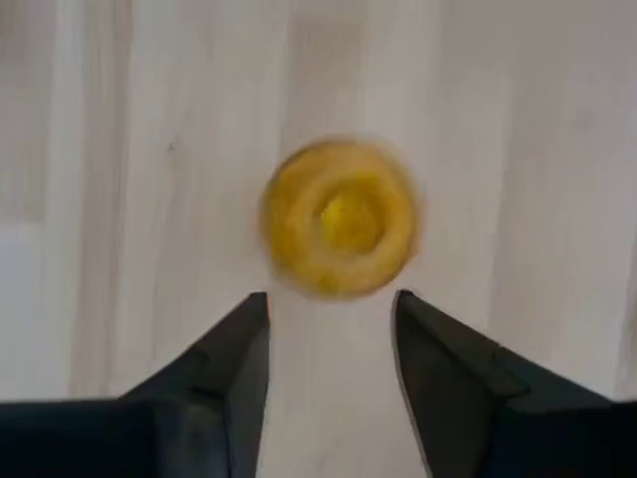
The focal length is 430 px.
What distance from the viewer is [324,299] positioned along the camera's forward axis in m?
0.270

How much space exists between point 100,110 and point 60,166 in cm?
4.2

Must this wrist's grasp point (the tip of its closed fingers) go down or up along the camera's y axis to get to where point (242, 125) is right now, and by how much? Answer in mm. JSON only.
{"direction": "up", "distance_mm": 87}

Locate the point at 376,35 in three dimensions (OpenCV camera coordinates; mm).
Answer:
(34, -123, 261)

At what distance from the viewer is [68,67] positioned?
24.7cm

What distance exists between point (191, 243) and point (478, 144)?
0.187 m

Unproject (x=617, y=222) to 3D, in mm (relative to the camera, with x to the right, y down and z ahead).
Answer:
(189, -11, 282)

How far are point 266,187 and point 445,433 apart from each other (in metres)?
0.201

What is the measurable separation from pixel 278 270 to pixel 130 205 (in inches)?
3.86

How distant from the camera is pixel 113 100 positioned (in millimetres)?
251

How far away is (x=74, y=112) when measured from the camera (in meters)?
0.249

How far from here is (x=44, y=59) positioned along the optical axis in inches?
9.68

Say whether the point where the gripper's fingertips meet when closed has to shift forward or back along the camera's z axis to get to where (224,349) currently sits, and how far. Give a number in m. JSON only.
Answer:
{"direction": "back", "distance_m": 0.038}

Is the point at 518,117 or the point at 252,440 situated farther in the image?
the point at 518,117

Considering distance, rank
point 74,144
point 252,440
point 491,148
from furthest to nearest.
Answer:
point 491,148 → point 74,144 → point 252,440

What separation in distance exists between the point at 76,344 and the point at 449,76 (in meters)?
0.283

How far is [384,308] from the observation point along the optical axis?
27.4cm

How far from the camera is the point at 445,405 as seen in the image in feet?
0.262

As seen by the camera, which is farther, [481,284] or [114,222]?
[481,284]

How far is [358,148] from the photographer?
0.870ft

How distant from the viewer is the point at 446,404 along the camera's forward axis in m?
0.079

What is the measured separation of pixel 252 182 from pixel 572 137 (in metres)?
0.201

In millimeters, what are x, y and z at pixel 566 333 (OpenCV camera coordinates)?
(159, 61, 285)

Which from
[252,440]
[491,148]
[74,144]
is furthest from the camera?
[491,148]

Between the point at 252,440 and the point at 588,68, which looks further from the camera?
the point at 588,68

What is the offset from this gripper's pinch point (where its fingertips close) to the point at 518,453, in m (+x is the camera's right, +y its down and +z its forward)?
(0.023, 0.010, -0.050)

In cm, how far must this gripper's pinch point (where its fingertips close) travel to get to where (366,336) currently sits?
17.2
